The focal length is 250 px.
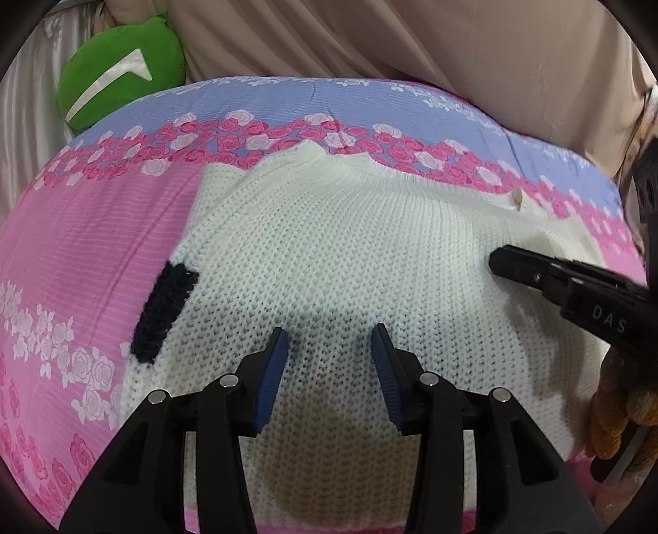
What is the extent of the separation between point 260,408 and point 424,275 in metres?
0.103

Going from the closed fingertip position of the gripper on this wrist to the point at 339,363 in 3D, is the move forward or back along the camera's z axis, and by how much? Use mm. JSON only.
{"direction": "back", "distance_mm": 23}

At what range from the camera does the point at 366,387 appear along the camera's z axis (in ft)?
0.336

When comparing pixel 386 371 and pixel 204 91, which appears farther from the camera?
pixel 204 91

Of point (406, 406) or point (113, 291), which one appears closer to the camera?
point (406, 406)

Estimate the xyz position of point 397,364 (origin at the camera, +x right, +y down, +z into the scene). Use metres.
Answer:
(0.025, 0.034, 0.085)

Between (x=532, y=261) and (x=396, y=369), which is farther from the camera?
(x=532, y=261)

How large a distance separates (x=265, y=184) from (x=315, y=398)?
12.8 cm

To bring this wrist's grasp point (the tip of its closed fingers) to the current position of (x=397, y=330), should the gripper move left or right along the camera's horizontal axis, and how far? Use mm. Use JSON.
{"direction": "right", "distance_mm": 33}

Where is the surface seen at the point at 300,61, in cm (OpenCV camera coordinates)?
(-5.9, -43.1, 39.1)

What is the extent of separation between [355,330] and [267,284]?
1.85 inches

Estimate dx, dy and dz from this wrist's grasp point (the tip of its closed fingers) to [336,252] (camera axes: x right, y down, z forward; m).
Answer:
(0.004, -0.044, 0.003)

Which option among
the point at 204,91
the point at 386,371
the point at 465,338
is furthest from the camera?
the point at 204,91

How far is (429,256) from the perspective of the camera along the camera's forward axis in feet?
0.449

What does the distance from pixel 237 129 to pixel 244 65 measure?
33.4cm

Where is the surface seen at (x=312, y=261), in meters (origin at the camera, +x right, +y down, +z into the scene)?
(-0.008, -0.005, 0.129)

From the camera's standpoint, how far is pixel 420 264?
13.4 centimetres

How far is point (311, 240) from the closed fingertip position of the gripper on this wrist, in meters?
0.052

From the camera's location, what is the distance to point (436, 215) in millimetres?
156

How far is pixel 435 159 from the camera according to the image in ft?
0.809

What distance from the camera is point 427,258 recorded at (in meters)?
0.137

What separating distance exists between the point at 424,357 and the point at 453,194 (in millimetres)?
147

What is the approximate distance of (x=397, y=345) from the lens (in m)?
0.111

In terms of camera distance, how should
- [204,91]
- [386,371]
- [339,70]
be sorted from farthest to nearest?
1. [339,70]
2. [204,91]
3. [386,371]

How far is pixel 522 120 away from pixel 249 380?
24.60 inches

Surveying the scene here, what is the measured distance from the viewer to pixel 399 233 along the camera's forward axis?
14.4 cm

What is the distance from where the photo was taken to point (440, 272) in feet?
0.433
